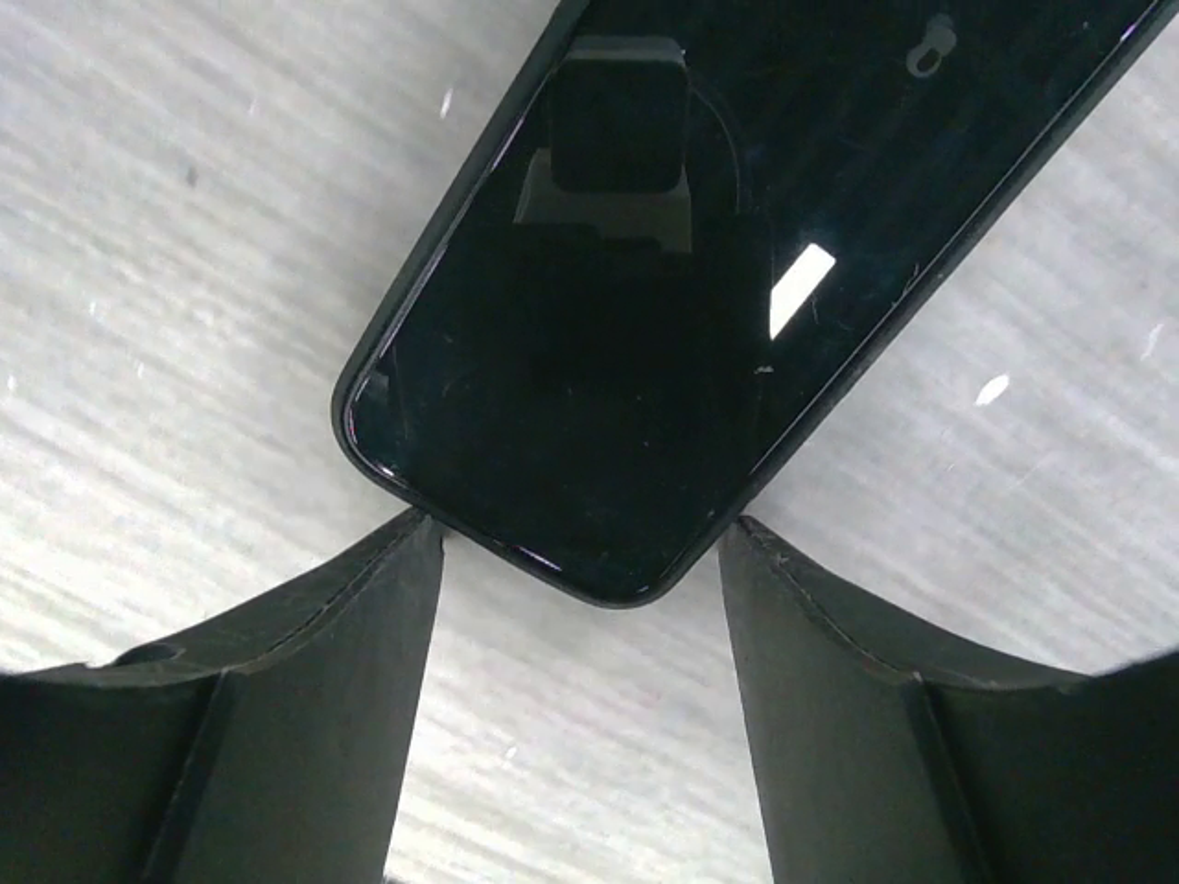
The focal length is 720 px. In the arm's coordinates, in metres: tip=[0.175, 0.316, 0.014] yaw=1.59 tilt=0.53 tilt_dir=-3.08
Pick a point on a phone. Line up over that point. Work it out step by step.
Phone: at (710, 197)
Where the gripper would land: (578, 528)
Offset right in the image ≈ 0.021 m
Offset up in the image ≈ 0.066 m
Image right, in the arm's axes = (cos(yaw), sin(yaw)) = (cos(1.59), sin(1.59)) = (-0.019, 1.000)
Image up, in the arm's axes = (-sin(yaw), cos(yaw)) = (-1.000, -0.019)
Move = offset right × image right + offset up × image up = 0.021 × (-0.019, 1.000) + 0.066 × (-1.000, -0.019) = (-0.066, 0.020) m
Goal = tip + move = (0.175, 0.316) + (-0.066, 0.020) = (0.109, 0.336) m
Distance to move = √((-0.066)² + 0.020²) = 0.069 m
Lined up already (within 0.02 m)? 0.069 ≥ 0.02, so no
